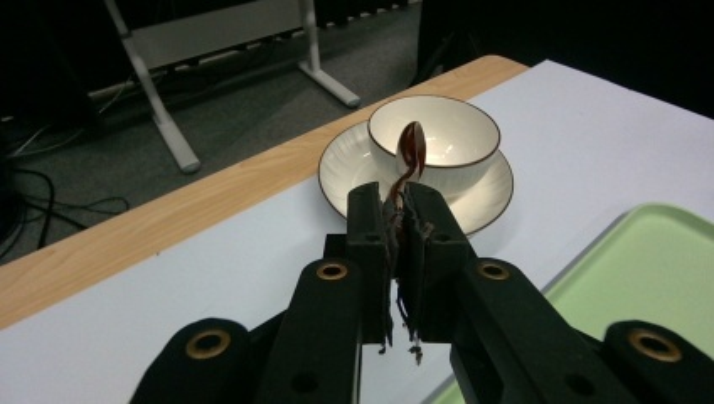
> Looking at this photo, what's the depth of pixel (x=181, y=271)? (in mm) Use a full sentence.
Pixel (x=181, y=271) appears at a camera distance of 307 mm.
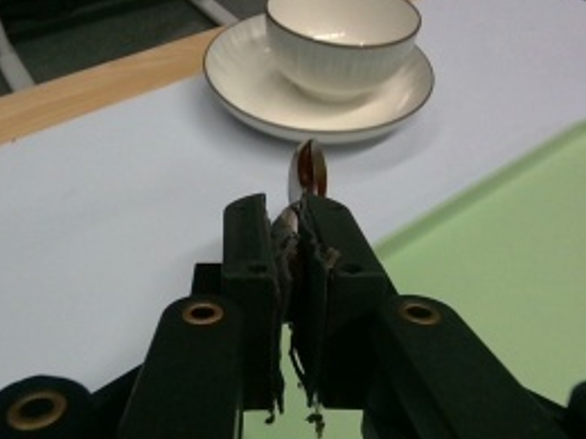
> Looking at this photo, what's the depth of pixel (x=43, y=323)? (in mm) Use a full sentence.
Pixel (x=43, y=323) appears at a camera distance of 255 mm.
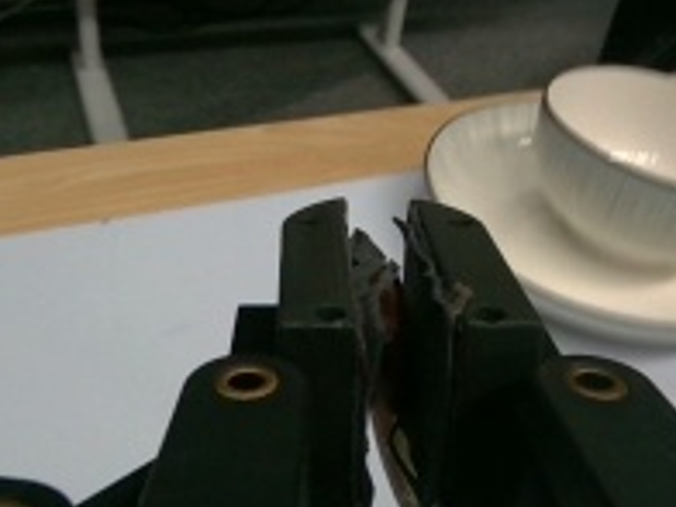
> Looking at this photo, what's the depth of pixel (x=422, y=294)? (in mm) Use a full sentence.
Pixel (x=422, y=294) appears at a camera distance of 91 mm.
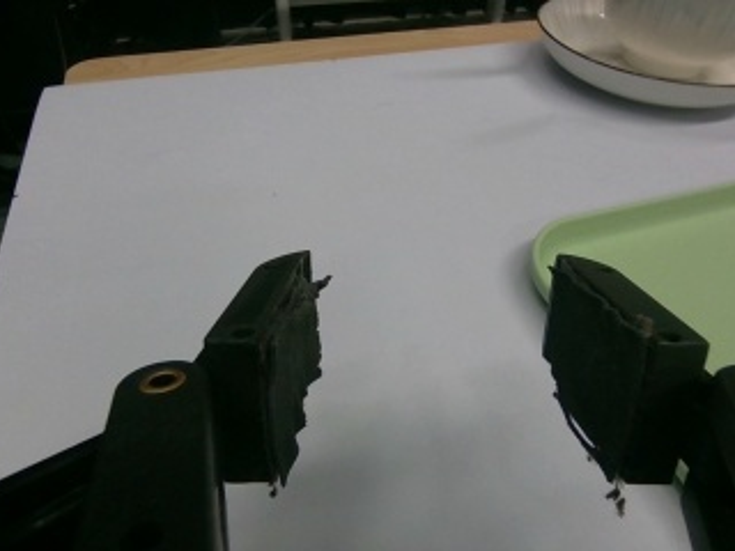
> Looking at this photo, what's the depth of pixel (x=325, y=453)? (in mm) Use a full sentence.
Pixel (x=325, y=453) appears at a camera distance of 165 mm.
